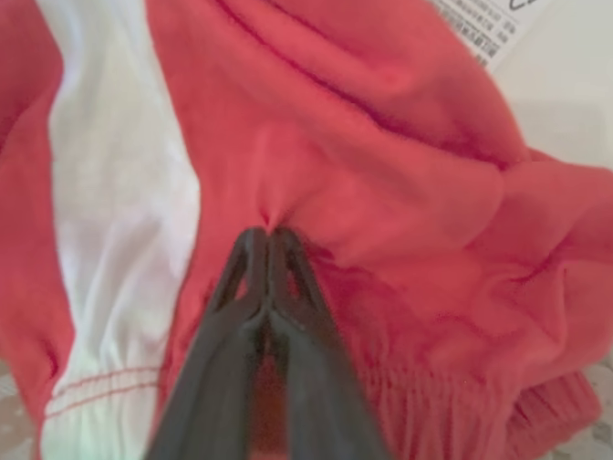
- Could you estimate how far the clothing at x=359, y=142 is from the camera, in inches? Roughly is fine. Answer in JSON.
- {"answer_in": 4}
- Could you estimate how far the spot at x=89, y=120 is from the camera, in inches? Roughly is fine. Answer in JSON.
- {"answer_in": 4}
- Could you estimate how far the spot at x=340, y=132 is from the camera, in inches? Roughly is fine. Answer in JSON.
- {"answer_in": 4}
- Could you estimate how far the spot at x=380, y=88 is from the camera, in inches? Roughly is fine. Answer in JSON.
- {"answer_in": 4}
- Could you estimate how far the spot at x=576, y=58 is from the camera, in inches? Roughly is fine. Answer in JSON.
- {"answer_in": 5}
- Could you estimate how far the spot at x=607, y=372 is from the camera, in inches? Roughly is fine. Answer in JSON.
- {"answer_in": 5}
